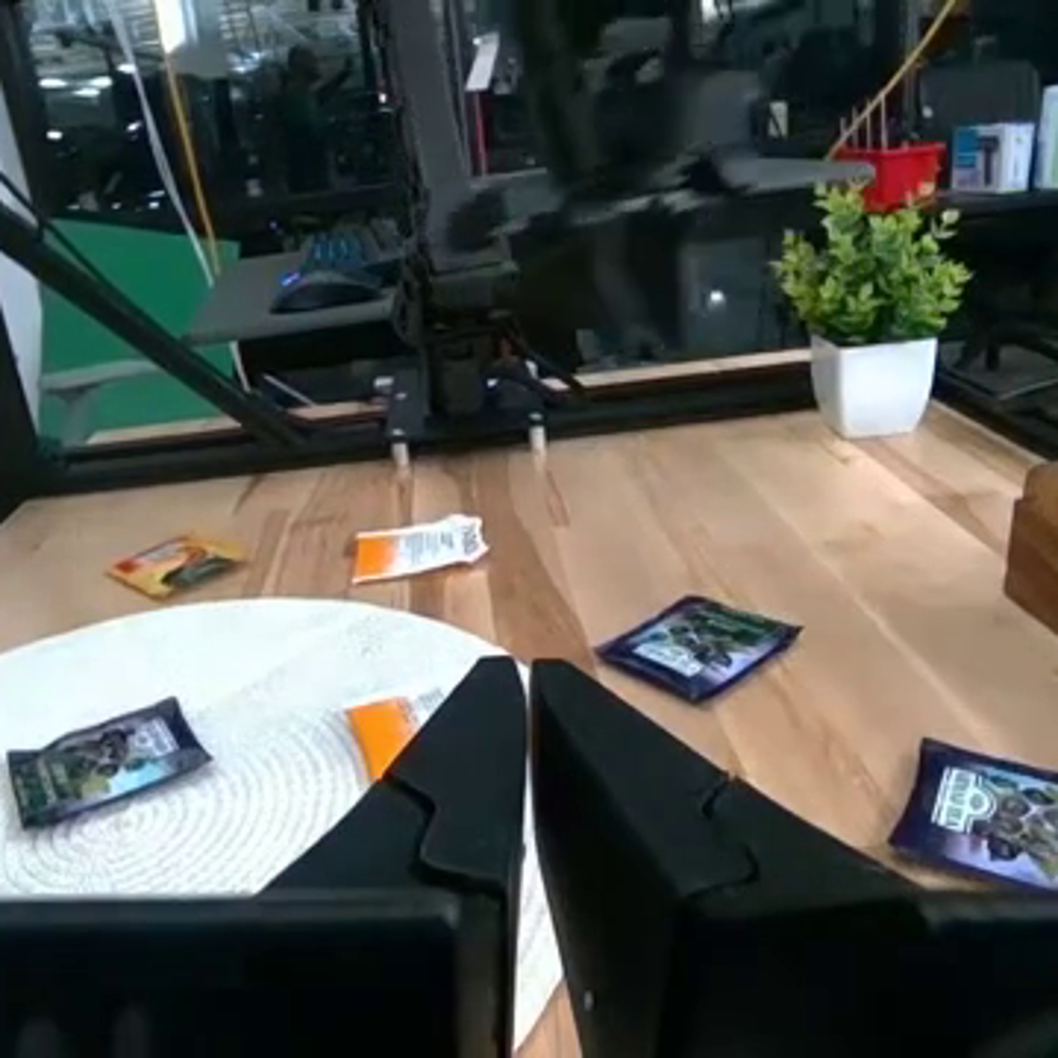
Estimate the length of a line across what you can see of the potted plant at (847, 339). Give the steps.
Physical span: about 14.4 cm
Edges: (823, 413), (890, 213)
Span in the image = sqrt((890 - 823)^2 + (413 - 213)^2) = 211 px
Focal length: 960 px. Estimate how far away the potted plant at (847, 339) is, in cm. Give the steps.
Depth = focal length * physical span / span in the image = 960 * 14.4 / 211 = 65.5 cm
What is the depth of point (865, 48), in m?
3.158
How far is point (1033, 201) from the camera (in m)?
2.206
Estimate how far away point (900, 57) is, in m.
3.140
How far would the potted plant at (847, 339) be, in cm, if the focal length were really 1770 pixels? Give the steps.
Depth = focal length * physical span / span in the image = 1770 * 14.4 / 211 = 120.8 cm
